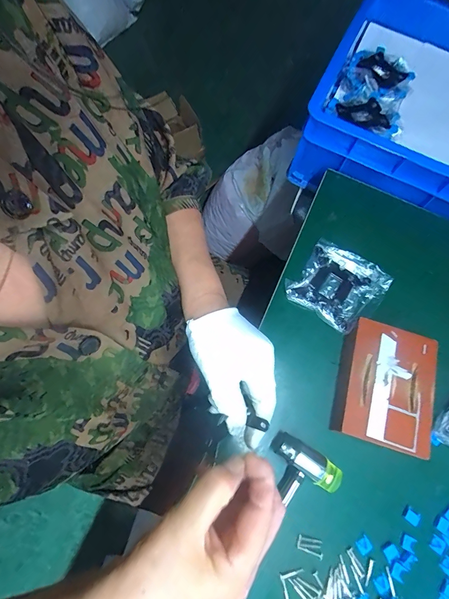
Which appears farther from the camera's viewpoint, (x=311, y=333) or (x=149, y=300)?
(x=311, y=333)

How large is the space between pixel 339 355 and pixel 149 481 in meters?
0.361

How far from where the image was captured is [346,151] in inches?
18.43

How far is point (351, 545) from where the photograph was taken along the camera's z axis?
0.327 meters

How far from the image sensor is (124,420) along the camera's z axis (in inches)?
12.66

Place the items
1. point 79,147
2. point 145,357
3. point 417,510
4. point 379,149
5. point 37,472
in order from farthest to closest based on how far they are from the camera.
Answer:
point 379,149, point 417,510, point 145,357, point 37,472, point 79,147

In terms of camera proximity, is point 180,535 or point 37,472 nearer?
point 180,535

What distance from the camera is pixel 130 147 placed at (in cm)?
25.5

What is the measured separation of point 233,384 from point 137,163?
0.710 ft

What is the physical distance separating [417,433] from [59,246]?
401mm

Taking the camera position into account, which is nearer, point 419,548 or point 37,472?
point 37,472

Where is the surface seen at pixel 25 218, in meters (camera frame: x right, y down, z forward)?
(-0.115, -0.047, 0.177)

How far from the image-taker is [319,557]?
1.053 ft

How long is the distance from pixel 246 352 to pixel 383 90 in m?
0.505

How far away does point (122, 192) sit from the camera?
9.43 inches

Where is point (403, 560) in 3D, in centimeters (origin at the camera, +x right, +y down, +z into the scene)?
(18.9, 27.6, 32.5)

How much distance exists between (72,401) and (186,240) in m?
0.209

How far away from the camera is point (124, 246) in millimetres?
247

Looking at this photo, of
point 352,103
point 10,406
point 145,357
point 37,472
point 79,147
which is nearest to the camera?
point 10,406

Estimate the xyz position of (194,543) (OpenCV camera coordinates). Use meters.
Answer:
(-0.020, 0.159, 0.200)

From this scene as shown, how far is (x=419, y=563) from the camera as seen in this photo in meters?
0.326

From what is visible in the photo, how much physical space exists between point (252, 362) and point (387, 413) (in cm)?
18.1

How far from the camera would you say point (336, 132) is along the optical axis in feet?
1.466
